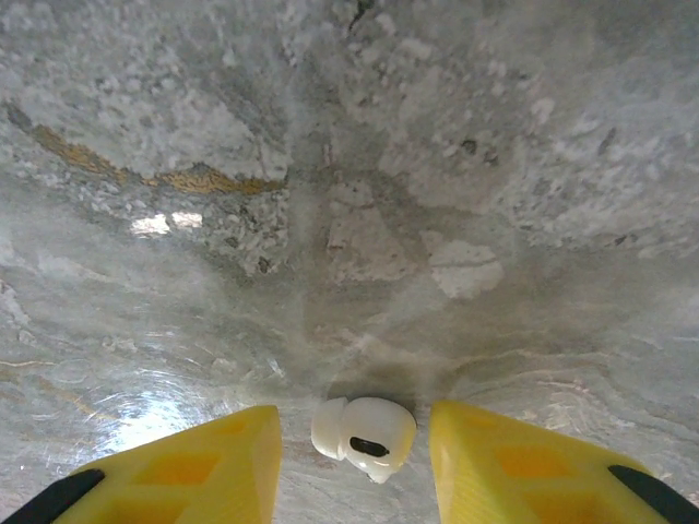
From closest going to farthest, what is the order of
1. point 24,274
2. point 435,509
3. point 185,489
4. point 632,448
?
1. point 185,489
2. point 24,274
3. point 632,448
4. point 435,509

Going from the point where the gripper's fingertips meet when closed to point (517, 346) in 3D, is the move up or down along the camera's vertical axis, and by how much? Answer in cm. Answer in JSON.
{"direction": "up", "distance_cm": 1.9}

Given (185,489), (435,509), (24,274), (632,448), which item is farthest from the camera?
(435,509)

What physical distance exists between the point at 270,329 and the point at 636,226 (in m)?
0.066

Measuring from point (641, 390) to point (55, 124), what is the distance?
11.9 centimetres

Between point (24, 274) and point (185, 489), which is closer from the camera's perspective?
point (185, 489)

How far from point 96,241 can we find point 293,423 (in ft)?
0.202

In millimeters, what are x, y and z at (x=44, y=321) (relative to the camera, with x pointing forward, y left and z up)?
(87, 63, -12)

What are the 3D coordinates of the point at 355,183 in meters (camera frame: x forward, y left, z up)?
(0.064, -0.001, 0.012)

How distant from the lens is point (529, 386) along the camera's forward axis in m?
0.092

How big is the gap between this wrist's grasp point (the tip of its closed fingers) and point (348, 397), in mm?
6

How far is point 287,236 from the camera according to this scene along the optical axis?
7.1cm

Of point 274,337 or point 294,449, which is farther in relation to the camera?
point 294,449

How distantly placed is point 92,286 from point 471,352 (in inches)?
2.94

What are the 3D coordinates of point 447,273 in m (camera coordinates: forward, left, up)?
(0.074, -0.017, -0.002)

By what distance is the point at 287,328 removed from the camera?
8.4cm

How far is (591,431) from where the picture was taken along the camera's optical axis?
3.99 inches

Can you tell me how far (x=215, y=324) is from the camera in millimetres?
85

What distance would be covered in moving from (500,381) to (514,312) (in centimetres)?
2.1

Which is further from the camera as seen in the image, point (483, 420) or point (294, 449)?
point (294, 449)

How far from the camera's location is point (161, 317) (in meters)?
0.084

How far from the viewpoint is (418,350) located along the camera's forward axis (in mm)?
86

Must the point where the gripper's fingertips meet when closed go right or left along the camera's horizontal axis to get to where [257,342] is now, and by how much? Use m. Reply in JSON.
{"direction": "left", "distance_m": 0.020}

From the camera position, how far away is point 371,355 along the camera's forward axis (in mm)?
88

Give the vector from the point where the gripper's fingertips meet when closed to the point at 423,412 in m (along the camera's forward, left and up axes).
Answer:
(0.006, -0.016, 0.000)

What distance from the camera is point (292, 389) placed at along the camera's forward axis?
9.7 centimetres
